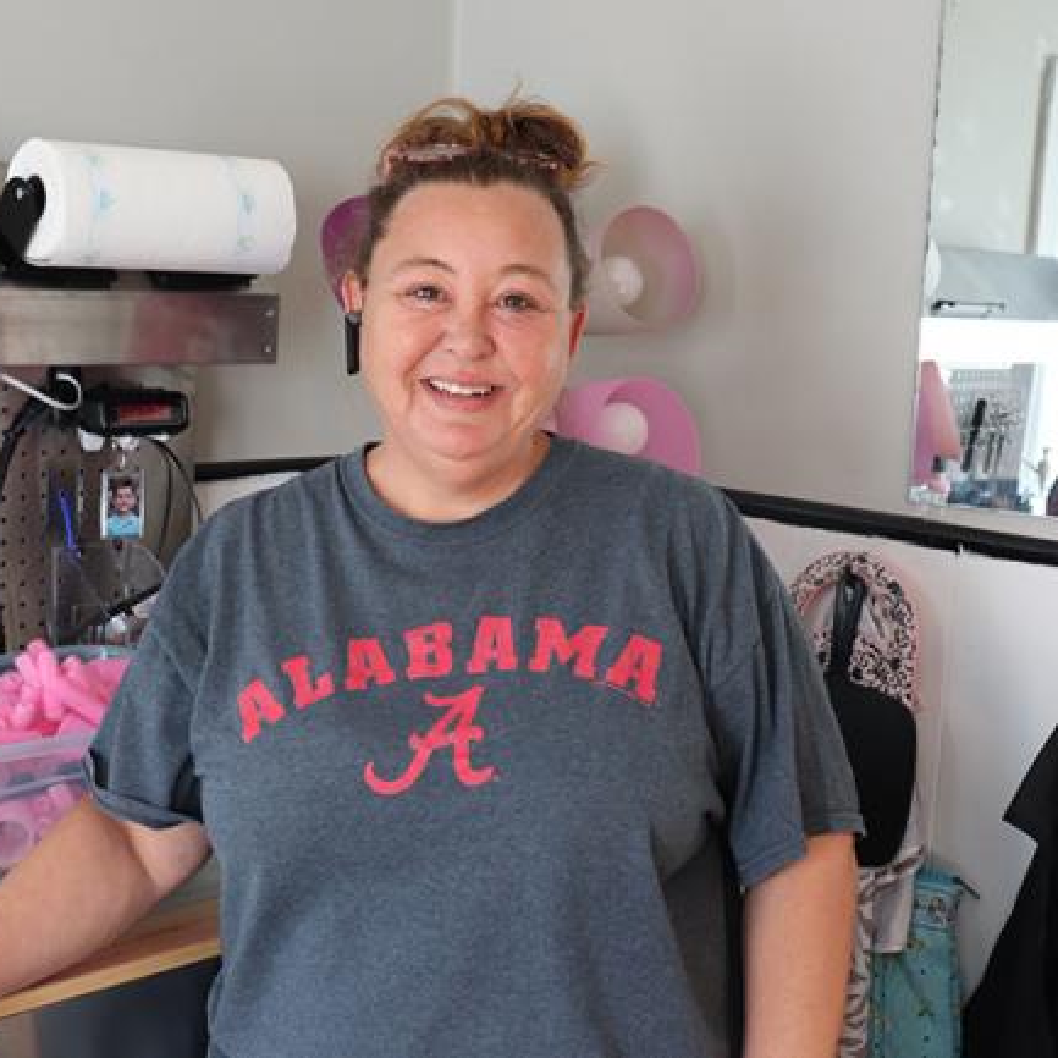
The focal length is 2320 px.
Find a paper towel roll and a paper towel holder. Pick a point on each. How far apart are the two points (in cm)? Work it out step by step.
Paper towel roll: pixel (157, 208), depth: about 234.9 cm
Paper towel holder: pixel (23, 230), depth: about 233.1 cm
Offset across the image: about 13.6 cm
Depth offset = 234.9 - 233.1 = 1.8 cm
Distance = sqrt(offset across the image^2 + depth offset^2) = sqrt(13.6^2 + 1.8^2) = 13.7 cm
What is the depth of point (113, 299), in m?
2.40
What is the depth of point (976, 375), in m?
2.33
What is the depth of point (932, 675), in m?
2.34
